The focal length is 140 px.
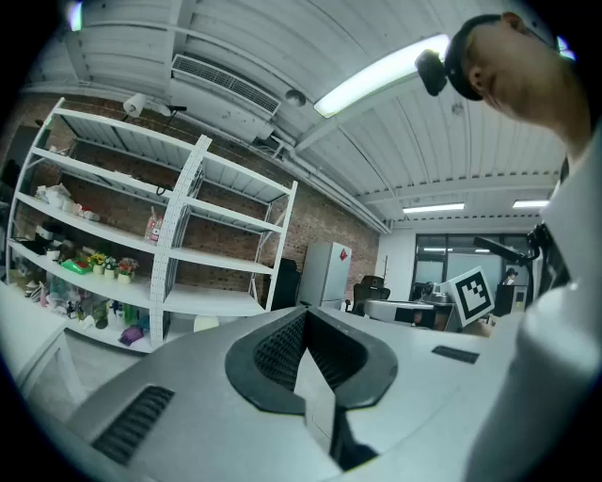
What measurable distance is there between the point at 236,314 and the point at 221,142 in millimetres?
2136

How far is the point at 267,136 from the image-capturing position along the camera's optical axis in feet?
5.02

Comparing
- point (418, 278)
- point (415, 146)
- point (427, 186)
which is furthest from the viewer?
point (418, 278)

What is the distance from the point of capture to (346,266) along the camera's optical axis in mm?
2214

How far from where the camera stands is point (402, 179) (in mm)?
2193

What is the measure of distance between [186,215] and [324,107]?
178.8 cm

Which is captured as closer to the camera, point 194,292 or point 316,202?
point 194,292

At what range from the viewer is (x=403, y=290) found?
3567mm

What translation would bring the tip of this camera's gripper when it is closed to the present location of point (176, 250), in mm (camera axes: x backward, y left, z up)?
(-759, 977, -32)

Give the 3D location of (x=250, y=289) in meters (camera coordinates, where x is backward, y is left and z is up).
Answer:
(-1.790, 0.711, -0.672)

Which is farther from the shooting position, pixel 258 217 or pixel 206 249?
pixel 258 217

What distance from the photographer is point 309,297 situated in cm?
204.6

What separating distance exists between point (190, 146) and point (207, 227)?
946 millimetres

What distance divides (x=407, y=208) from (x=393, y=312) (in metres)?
3.17

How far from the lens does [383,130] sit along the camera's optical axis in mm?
1404

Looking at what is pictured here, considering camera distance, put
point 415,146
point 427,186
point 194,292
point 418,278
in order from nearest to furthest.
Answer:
1. point 194,292
2. point 415,146
3. point 427,186
4. point 418,278

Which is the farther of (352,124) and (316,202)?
(316,202)

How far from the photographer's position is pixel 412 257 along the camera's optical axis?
3.63 metres

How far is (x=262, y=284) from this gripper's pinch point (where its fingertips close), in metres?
2.07

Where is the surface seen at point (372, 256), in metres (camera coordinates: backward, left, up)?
(-4.114, -2.110, -0.520)

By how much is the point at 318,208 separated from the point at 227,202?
1.62m

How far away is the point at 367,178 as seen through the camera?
2474 millimetres

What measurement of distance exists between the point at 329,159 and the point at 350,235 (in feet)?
6.02

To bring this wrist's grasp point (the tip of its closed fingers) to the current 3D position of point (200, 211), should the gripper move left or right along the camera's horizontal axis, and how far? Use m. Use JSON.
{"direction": "left", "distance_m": 1.091}

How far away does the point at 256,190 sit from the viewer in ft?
5.29

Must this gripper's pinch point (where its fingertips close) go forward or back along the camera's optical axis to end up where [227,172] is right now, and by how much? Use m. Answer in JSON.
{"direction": "forward", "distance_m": 1.157}

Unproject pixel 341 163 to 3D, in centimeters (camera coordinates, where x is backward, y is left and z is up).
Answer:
(-225.2, -66.7, 132.9)
